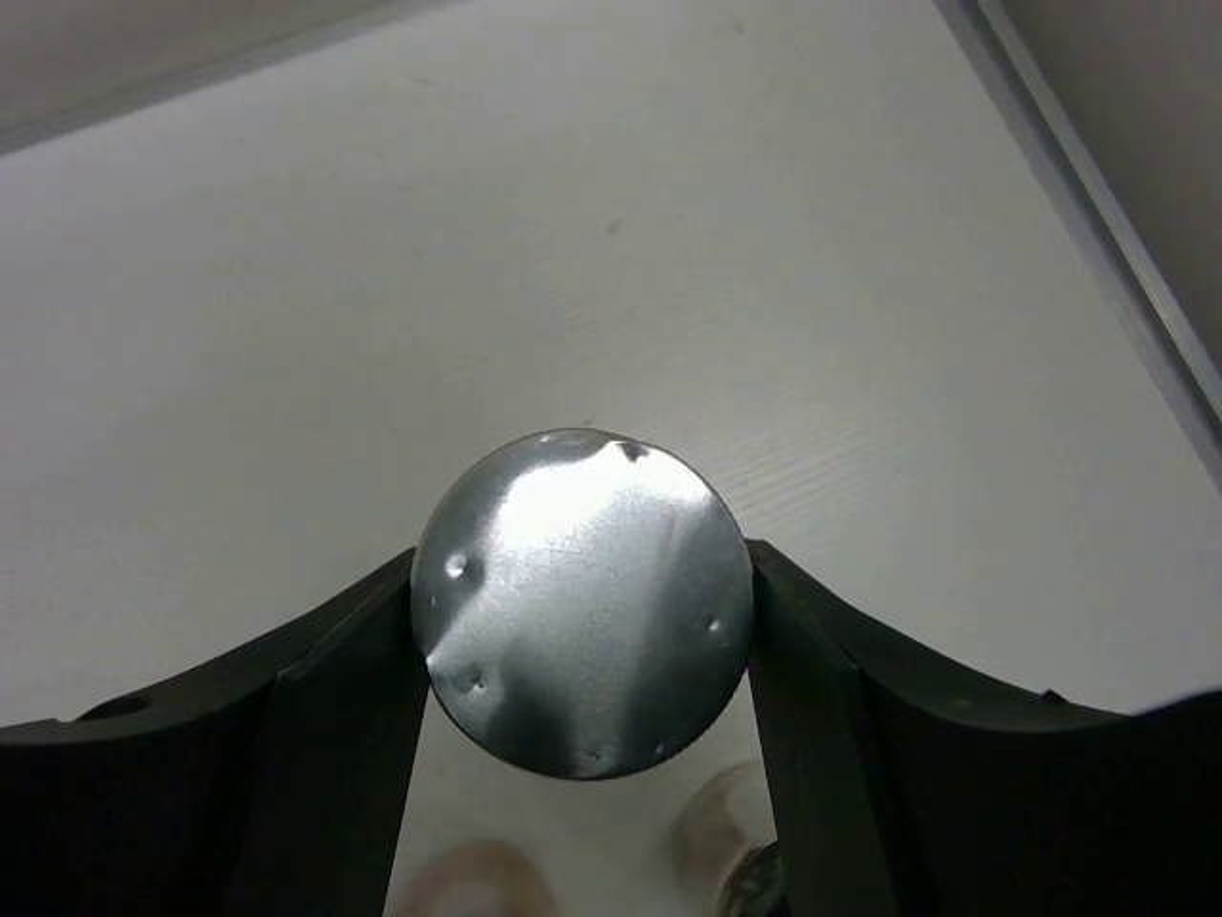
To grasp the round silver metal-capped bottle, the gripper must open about 5.4 centimeters.
